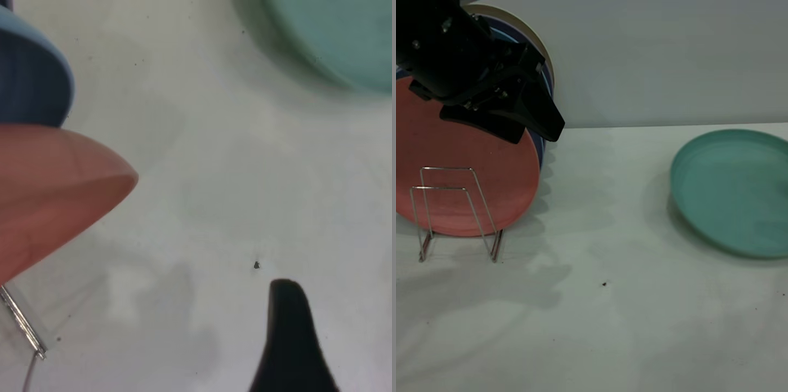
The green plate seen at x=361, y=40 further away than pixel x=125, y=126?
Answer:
Yes.
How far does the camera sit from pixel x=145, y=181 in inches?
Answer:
11.6
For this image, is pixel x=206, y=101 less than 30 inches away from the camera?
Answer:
Yes.
